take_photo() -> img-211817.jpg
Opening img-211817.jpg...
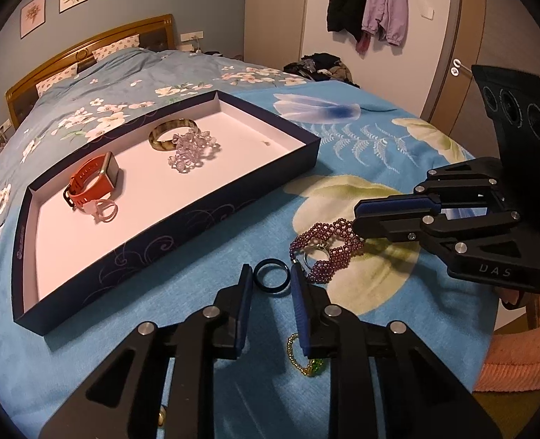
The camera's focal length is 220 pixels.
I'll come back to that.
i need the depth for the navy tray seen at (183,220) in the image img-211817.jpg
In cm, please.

12.8 cm.

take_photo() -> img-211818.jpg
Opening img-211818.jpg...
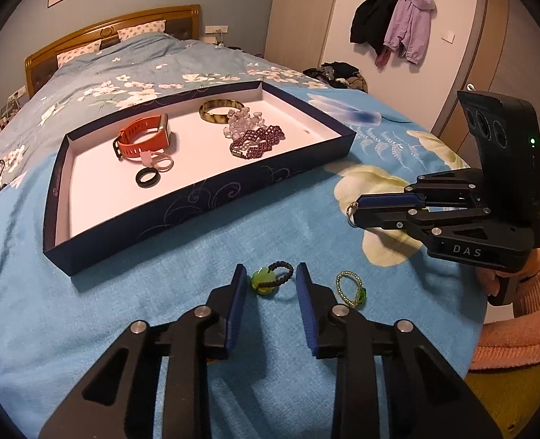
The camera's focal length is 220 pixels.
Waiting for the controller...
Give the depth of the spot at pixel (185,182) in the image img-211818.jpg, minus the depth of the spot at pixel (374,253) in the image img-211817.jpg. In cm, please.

2.7 cm.

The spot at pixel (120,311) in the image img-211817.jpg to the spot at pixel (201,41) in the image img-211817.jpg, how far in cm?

257.6 cm.

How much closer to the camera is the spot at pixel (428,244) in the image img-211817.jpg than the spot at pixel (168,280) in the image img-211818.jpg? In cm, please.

2.3 cm.

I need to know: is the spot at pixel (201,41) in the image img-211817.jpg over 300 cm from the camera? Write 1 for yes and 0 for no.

0

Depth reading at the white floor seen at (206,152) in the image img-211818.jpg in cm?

20.3 cm.

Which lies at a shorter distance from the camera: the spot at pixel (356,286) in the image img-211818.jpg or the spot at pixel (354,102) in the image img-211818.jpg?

The spot at pixel (356,286) in the image img-211818.jpg.

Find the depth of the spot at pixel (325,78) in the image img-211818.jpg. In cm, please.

138.6 cm.

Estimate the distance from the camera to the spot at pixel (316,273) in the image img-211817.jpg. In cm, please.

13.5 cm.

